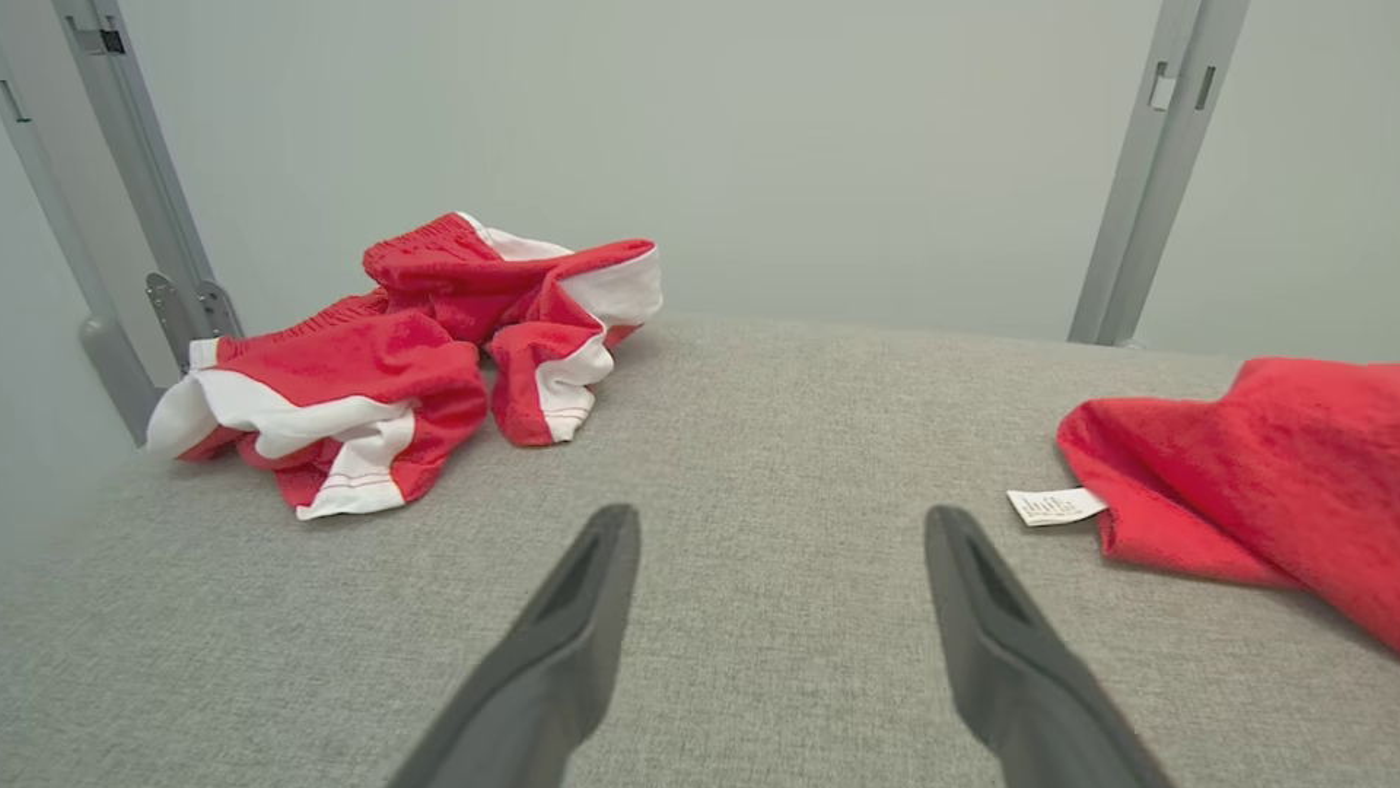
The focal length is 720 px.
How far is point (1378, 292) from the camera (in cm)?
66.3
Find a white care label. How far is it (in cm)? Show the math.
Pixel: (1049, 507)
Opposite edges: (1016, 508), (1108, 505)
Size in pixels = √((1108 - 1016)² + (508 - 505)²) = 92 px
Real size ≈ 3.5 cm
Depth = focal length · real size / size in pixels = 720 · 3.5 / 92 = 27.4 cm
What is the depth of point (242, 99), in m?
0.634
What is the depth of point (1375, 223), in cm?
63.3
